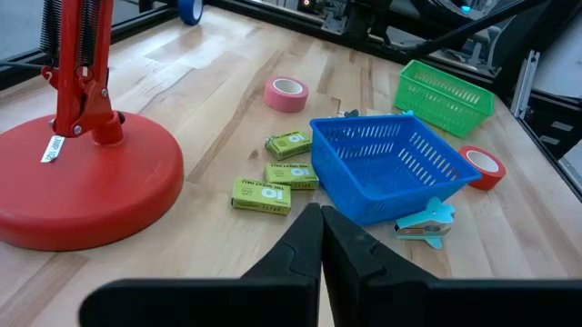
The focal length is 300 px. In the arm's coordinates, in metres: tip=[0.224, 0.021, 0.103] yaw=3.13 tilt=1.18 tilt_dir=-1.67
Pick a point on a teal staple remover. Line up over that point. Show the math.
Teal staple remover: at (425, 222)
Going straight down, the gripper lands: below the image
Error right in the image ≈ 0.163 m
Error up in the image ≈ 0.121 m
Image right, in the arm's axes = (cos(yaw), sin(yaw)) = (cos(3.13), sin(3.13)) = (-1.000, 0.012)
Image up, in the arm's axes = (-sin(yaw), cos(yaw)) = (-0.012, -1.000)
Move = error right * image right + error up * image up = 0.163 * (-1.000, 0.012) + 0.121 * (-0.012, -1.000) = (-0.164, -0.119) m
New position = tip + move = (0.224, 0.021) + (-0.164, -0.119) = (0.060, -0.098) m
Length of the move = sqrt((-0.164)^2 + (-0.119)^2) = 0.203 m
Lined up before the move (within 0.02 m)? 0.203 >= 0.02, so no
